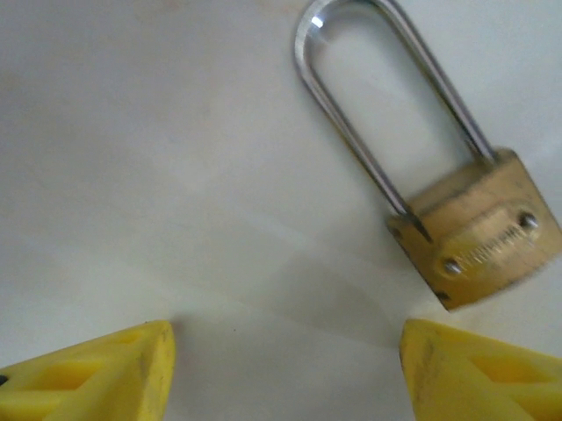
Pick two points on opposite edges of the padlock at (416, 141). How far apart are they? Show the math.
Actual size ≈ 2.5 cm
Opposite edges: (368, 173), (466, 108)
Apparent size = √((466 − 368)² + (173 − 108)²) = 118 px
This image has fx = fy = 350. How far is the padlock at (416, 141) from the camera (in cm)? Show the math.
Distance = focal length × actual size / apparent size = 350 × 2.5 / 118 = 7.4 cm
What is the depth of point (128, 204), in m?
0.089
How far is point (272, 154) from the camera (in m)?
0.083
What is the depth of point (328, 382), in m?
0.100
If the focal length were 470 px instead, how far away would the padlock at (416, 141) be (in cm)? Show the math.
Distance = focal length × actual size / apparent size = 470 × 2.5 / 118 = 10.0 cm
